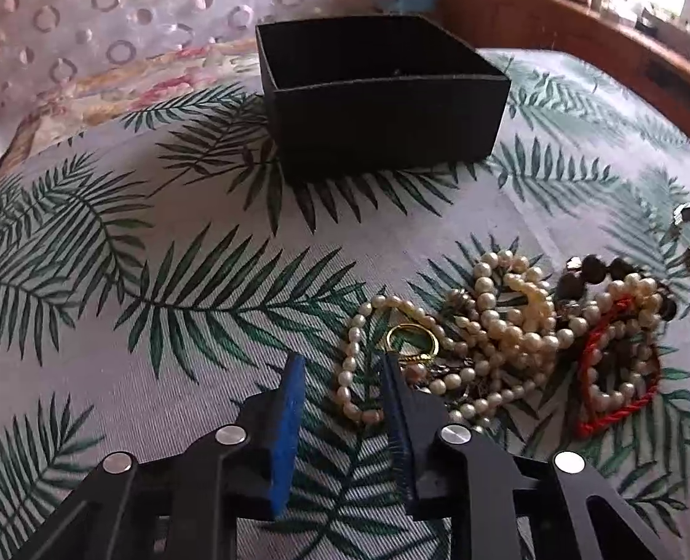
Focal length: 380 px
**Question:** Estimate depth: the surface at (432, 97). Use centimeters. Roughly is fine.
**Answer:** 17 cm or so.

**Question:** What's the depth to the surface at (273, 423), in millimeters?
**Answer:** 81 mm.

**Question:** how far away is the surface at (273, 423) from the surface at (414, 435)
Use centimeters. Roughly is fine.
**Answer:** 3 cm or so.

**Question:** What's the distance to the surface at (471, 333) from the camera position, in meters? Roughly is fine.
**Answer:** I'd say 0.14 m.

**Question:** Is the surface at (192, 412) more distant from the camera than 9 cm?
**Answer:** Yes

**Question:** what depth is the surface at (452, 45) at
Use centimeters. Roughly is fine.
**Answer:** 21 cm.

